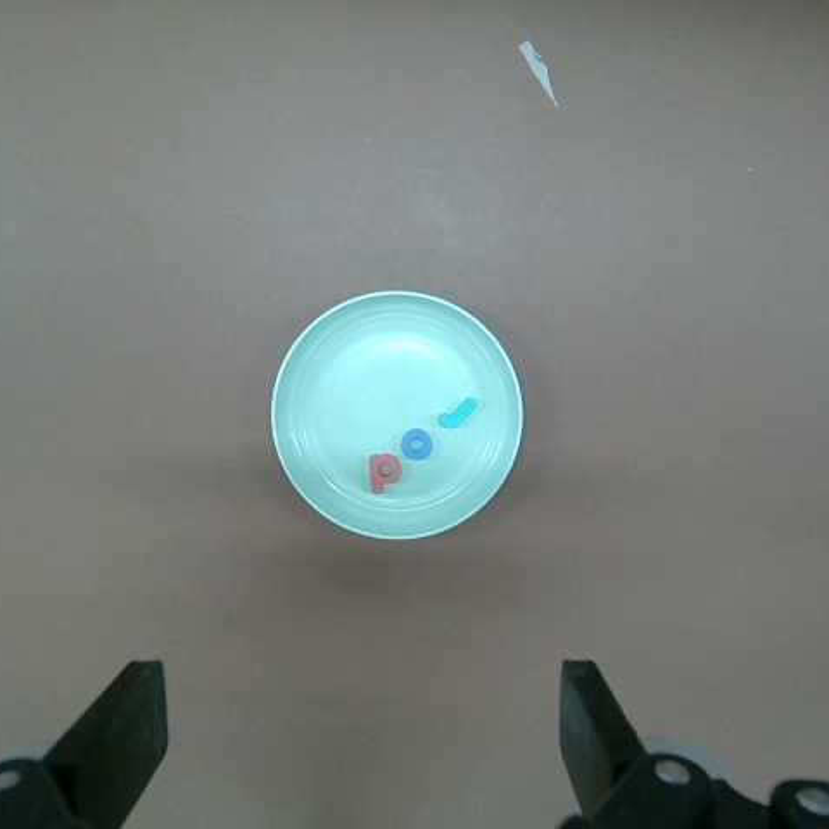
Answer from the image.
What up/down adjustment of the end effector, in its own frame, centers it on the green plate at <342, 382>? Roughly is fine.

Up: 6 centimeters

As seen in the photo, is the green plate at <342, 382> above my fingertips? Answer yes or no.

Yes

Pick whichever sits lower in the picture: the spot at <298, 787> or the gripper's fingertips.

The spot at <298, 787>

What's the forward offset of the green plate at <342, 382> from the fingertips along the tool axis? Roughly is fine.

Approximately 38 centimeters

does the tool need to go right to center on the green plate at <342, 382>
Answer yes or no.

No

